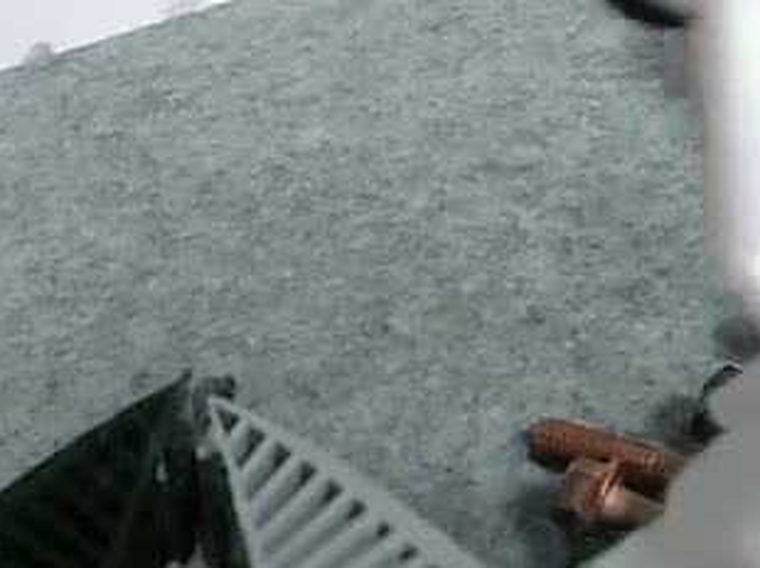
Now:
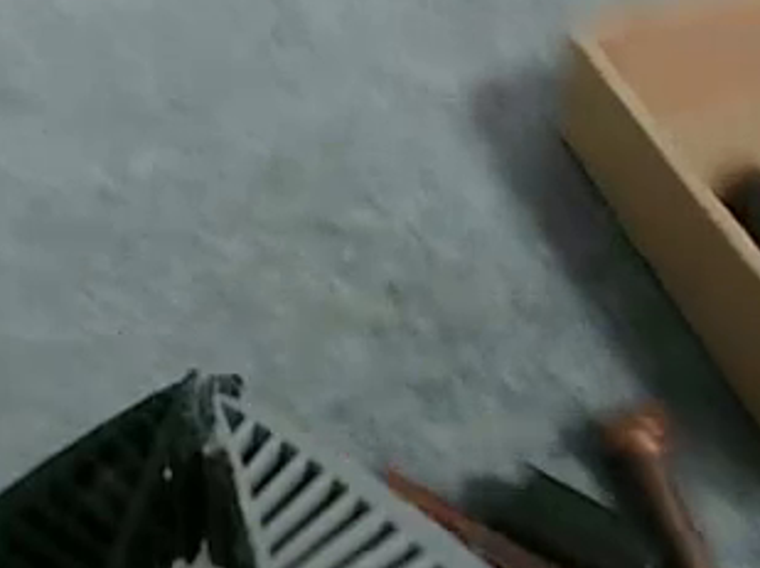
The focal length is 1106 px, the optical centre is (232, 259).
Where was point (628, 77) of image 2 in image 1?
out of view
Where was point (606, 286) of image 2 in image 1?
out of view
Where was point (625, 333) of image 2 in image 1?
out of view
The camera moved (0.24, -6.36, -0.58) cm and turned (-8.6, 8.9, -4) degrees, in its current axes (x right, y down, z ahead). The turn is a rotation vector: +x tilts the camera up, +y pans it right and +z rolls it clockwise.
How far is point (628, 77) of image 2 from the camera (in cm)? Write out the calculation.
Same point in image 1: out of view, so can't triangulate
Depth: about 33.4 cm
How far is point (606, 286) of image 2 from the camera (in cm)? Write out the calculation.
Same point in image 1: out of view, so can't triangulate
Depth: about 31.6 cm
